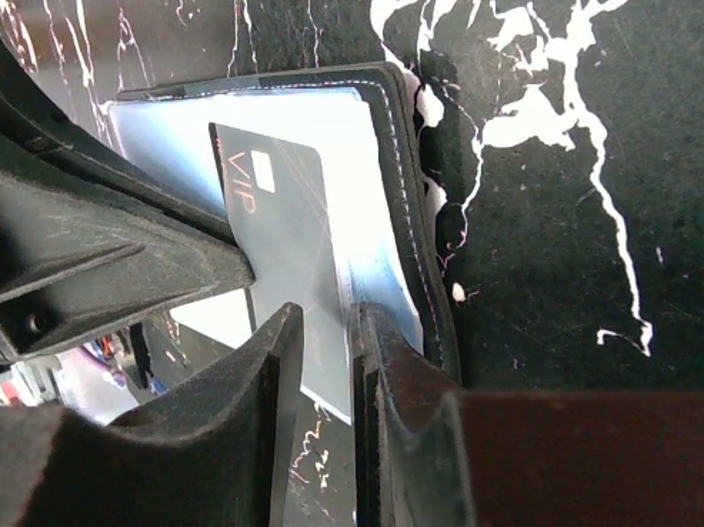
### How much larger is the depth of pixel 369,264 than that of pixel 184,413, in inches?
2.4

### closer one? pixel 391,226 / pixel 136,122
pixel 391,226

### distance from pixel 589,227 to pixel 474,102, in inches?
1.3

